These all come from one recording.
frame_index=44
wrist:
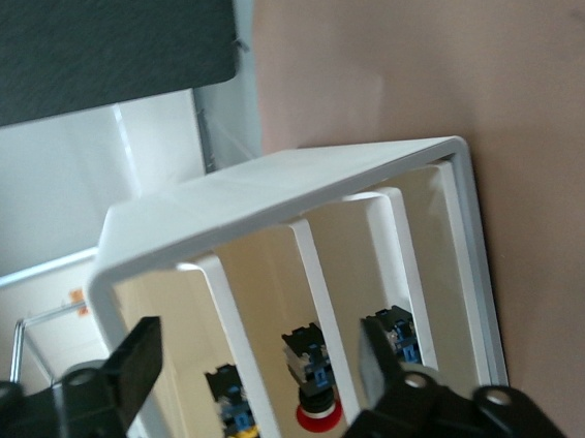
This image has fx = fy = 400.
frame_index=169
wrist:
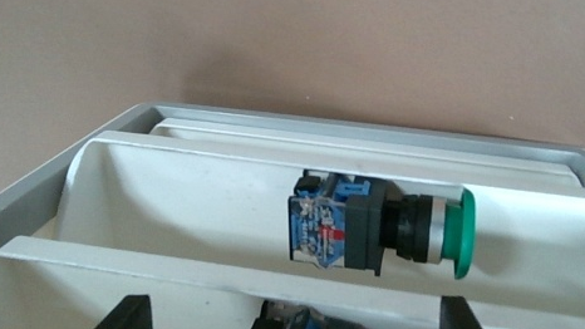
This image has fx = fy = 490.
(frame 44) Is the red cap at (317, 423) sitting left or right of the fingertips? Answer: right
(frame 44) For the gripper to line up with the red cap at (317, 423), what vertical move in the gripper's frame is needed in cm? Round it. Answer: 13 centimeters down
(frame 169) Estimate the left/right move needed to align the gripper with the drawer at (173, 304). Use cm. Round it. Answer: 4 centimeters left
